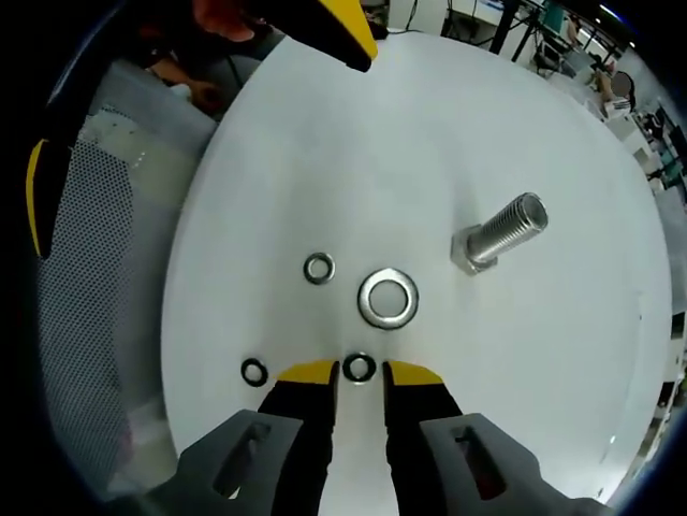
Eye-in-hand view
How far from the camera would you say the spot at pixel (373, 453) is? ~10.8 centimetres
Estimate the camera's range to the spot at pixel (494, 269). ~13.3 centimetres
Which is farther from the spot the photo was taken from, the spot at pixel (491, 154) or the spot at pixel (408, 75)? The spot at pixel (408, 75)
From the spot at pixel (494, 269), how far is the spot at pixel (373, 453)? ~14.6 centimetres
